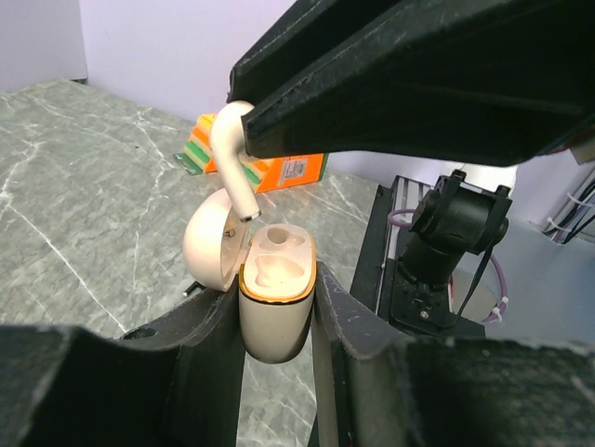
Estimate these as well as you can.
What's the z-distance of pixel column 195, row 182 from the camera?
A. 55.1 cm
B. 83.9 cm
A
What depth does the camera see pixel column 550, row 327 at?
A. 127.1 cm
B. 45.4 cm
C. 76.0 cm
B
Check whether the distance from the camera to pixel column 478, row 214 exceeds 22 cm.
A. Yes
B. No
A
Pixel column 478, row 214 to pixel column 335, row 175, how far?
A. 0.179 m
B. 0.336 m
B
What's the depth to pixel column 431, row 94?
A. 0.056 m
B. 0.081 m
B
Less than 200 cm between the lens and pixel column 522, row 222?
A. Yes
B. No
A
